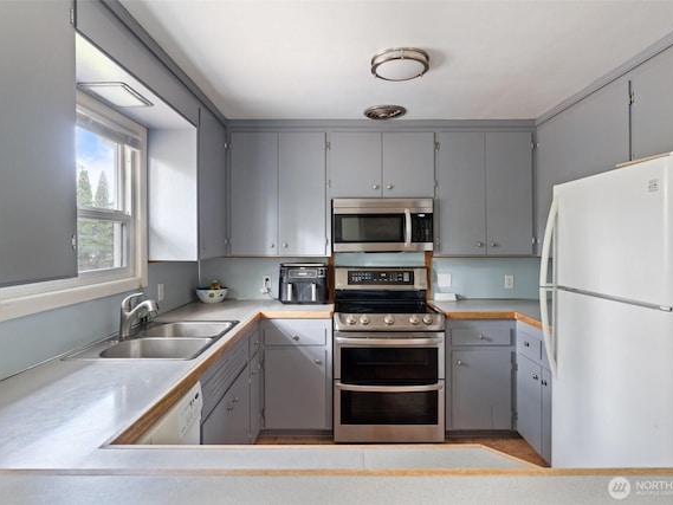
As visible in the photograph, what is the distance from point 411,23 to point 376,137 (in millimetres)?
1302

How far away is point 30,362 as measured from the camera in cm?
137

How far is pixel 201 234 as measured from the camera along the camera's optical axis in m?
2.34

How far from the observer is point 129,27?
149 cm

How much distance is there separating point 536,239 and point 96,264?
2953 millimetres

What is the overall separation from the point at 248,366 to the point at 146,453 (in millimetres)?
1393

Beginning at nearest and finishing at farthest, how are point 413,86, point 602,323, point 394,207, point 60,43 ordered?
point 60,43
point 602,323
point 413,86
point 394,207

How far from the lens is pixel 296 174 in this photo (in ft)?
9.32

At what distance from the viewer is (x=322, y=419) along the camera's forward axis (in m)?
2.53

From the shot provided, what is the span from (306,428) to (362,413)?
1.36 ft

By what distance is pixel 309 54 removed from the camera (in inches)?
71.0

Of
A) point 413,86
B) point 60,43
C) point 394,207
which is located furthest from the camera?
point 394,207

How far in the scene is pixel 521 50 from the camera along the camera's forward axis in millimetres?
1756

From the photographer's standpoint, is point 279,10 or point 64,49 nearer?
point 64,49

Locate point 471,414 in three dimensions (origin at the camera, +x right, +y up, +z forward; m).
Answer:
(0.93, -1.12, 2.53)

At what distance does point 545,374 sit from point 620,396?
0.89 meters

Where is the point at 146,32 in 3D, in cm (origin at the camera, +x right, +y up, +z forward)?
(-83, 96, 160)

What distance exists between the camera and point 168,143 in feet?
7.50

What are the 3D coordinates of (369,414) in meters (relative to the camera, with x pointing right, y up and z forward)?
(0.22, -1.09, 2.46)

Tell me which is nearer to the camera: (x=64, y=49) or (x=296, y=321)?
(x=64, y=49)

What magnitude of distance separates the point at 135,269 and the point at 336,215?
1405 mm

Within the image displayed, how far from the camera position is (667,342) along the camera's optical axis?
3.70 feet

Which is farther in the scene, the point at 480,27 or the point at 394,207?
the point at 394,207
